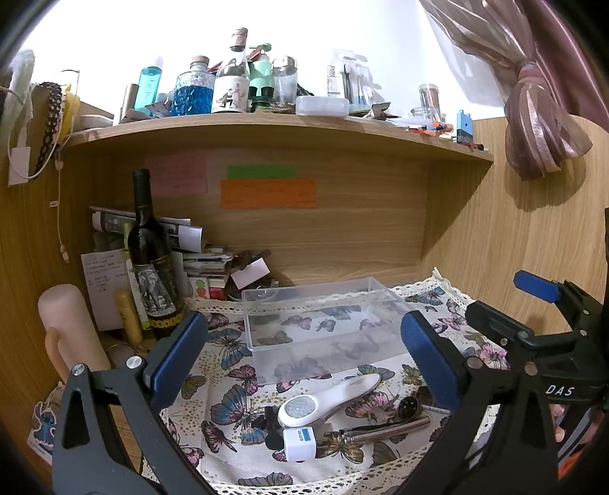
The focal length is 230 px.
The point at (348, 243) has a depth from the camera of 21.8 in.
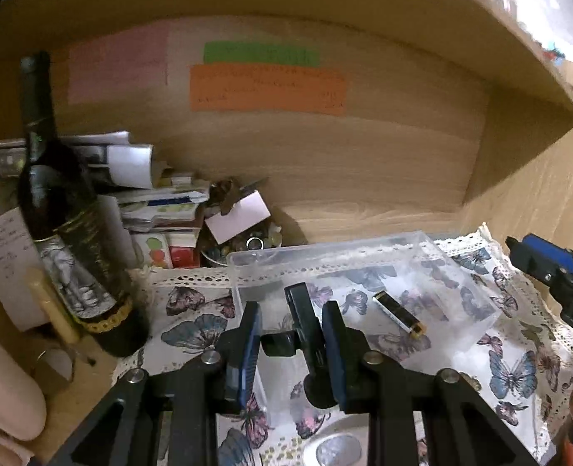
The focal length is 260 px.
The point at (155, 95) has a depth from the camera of 10.0 in.
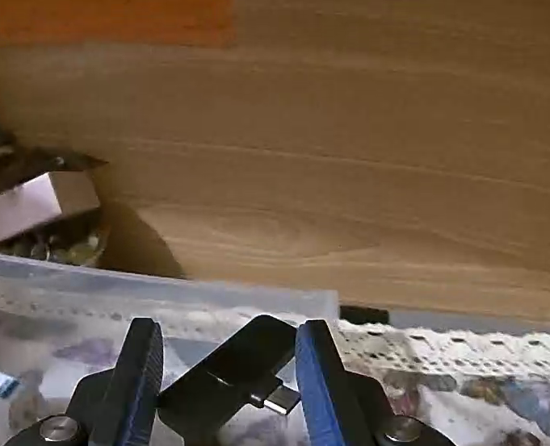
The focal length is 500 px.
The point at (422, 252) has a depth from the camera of 15.9 in.
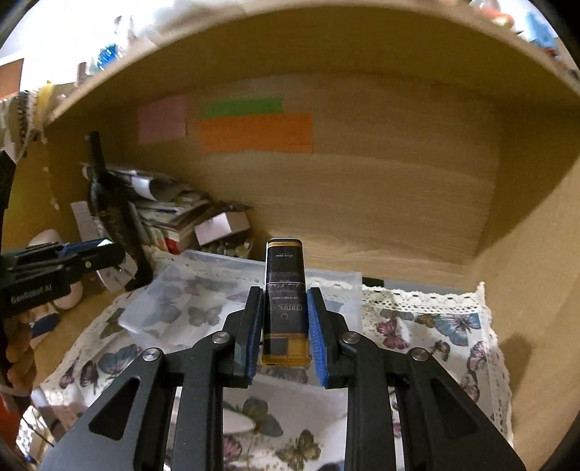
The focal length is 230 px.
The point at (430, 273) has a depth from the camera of 14.2 in.
